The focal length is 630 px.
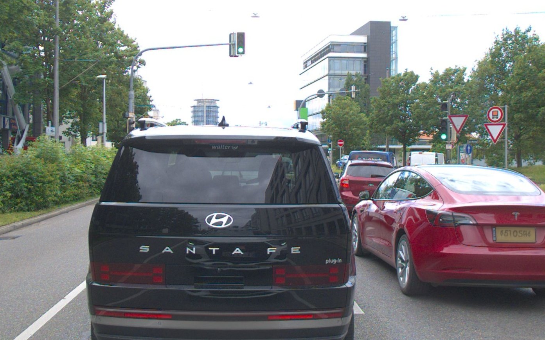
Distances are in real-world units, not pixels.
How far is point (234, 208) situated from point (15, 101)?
39.5 m

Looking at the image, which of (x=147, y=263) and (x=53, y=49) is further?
(x=53, y=49)

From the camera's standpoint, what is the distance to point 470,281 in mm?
6231

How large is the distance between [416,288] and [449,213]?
40.2 inches

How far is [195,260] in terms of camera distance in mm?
3708

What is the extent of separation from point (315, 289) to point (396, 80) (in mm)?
62841

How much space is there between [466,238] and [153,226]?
3731 mm

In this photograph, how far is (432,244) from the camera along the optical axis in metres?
6.58

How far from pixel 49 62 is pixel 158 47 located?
1731 centimetres

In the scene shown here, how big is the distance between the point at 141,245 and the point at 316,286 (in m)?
1.09

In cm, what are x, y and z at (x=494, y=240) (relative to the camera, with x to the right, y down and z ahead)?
(215, 66, 624)

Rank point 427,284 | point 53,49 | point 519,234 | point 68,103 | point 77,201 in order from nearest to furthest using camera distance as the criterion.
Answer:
point 519,234, point 427,284, point 77,201, point 53,49, point 68,103

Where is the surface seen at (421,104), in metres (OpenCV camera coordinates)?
(13.71, -5.73, 58.55)

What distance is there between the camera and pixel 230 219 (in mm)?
3659

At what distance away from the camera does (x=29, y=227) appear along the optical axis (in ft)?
46.8

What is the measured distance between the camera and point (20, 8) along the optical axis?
25565 millimetres

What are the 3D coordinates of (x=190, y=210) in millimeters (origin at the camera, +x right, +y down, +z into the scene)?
(-476, 228, 3668)

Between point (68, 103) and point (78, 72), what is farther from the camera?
point (78, 72)

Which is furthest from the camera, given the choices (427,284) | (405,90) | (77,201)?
(405,90)

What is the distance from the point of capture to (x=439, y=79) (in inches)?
2322

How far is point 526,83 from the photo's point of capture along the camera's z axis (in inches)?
1734

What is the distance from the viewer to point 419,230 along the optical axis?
6856mm

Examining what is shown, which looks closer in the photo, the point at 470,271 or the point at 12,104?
the point at 470,271
